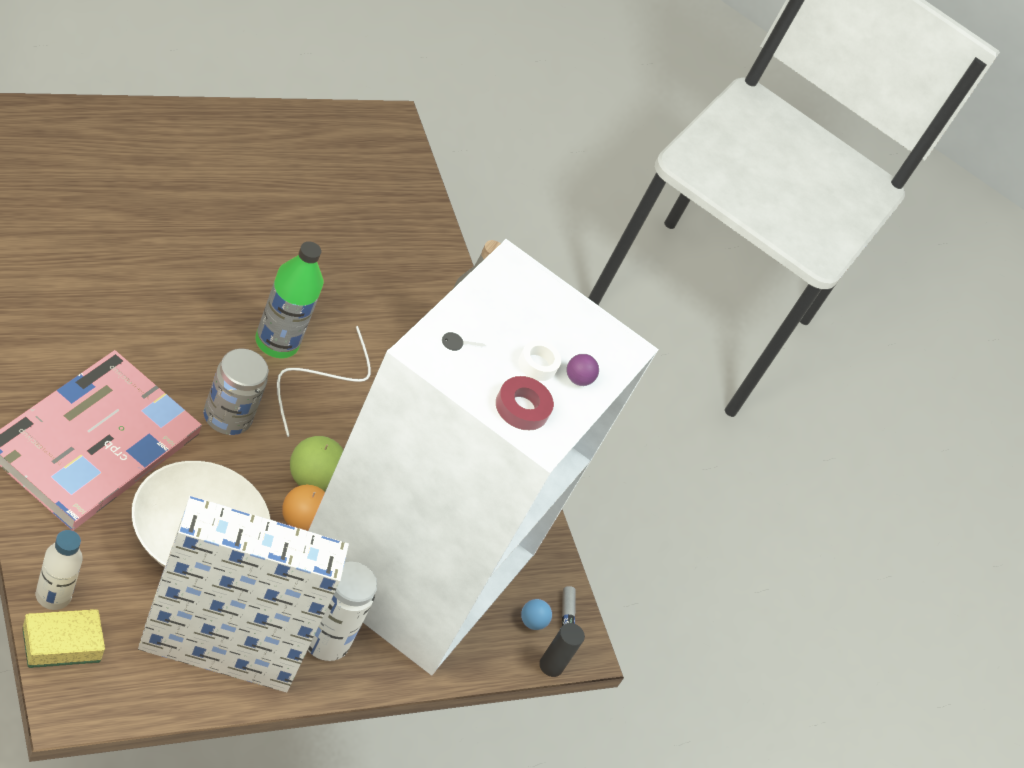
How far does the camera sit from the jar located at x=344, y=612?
Around 2.45 m.
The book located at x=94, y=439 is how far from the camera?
It's about 2.61 m away.
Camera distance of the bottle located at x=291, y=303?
2.74 m from the camera.
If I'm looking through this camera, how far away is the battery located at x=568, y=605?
2.71 m or so.
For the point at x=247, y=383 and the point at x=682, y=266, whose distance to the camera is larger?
The point at x=682, y=266 is farther.
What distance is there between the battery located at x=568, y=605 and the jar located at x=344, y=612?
Close to 0.39 m.
